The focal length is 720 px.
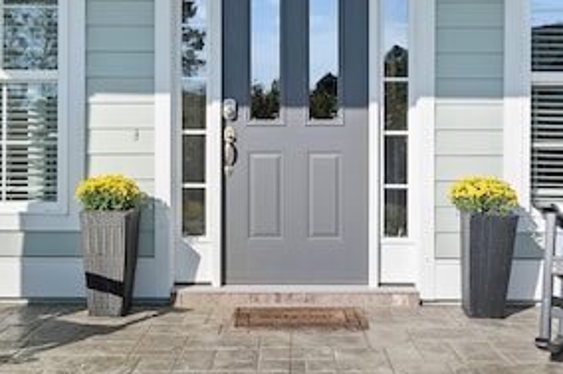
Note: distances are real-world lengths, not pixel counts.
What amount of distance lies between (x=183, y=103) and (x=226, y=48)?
43 centimetres

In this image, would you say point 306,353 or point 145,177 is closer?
point 306,353

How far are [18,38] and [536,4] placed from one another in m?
3.08

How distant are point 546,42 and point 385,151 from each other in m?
1.15

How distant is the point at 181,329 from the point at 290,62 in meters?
1.71

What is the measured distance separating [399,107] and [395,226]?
73 centimetres

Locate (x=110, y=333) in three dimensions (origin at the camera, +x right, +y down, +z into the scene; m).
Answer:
(-0.85, 0.73, 3.59)

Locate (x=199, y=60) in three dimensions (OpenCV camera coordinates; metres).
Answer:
(-0.50, -0.77, 4.34)

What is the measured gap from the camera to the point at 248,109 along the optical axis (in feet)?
14.2

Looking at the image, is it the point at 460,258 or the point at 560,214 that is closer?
the point at 560,214

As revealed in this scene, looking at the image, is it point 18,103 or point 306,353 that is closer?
point 306,353

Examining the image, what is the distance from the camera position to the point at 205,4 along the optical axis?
14.2 feet

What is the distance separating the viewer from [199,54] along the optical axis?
14.2 feet

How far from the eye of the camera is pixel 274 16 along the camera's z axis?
4.31 meters

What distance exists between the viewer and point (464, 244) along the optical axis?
13.0 feet

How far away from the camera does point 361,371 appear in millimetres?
2978

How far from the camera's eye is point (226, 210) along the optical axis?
14.2 feet

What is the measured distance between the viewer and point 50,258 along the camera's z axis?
426 cm

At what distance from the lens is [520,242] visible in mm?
4201

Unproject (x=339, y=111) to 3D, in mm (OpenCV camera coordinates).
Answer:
(356, -457, 4307)

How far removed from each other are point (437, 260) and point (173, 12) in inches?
84.5
